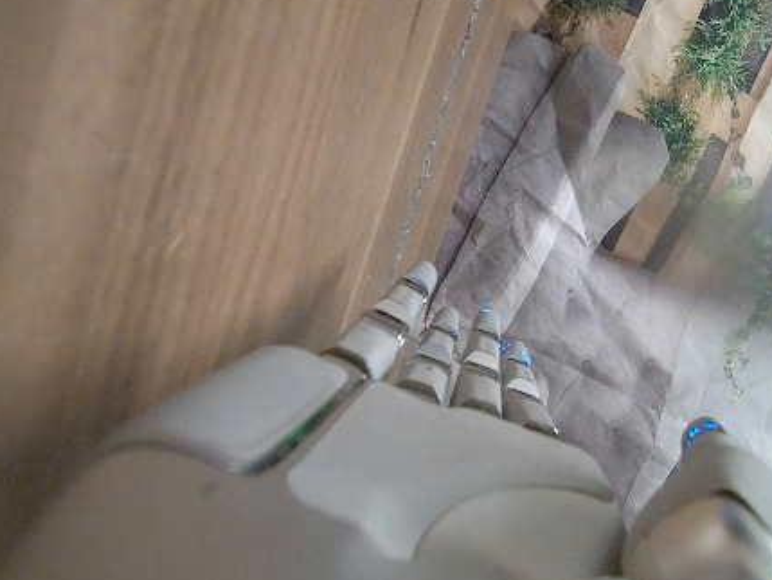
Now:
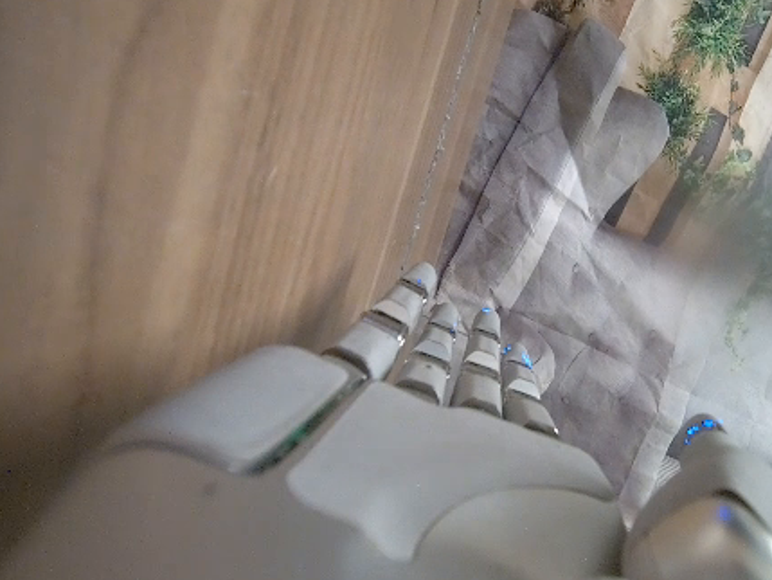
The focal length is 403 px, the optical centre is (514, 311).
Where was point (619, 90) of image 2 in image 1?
[618, 114]
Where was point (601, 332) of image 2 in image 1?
[596, 360]
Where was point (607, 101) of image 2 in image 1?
[605, 125]
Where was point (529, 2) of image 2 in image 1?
[527, 24]
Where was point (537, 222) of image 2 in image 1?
[531, 245]
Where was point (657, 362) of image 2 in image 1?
[654, 393]
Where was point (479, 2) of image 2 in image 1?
[468, 26]
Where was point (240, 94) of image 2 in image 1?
[107, 151]
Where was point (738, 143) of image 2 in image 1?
[739, 170]
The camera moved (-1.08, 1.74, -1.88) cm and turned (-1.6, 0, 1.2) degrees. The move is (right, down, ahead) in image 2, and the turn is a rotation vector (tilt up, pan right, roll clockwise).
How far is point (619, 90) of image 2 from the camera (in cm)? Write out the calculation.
In image 1: (618, 114)
Lens distortion: small, but non-square pixels can throw off triangulation
Depth ≈ 56.1 cm
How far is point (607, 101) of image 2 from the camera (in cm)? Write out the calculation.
In image 1: (605, 125)
Lens distortion: small, but non-square pixels can throw off triangulation
Depth ≈ 56.7 cm
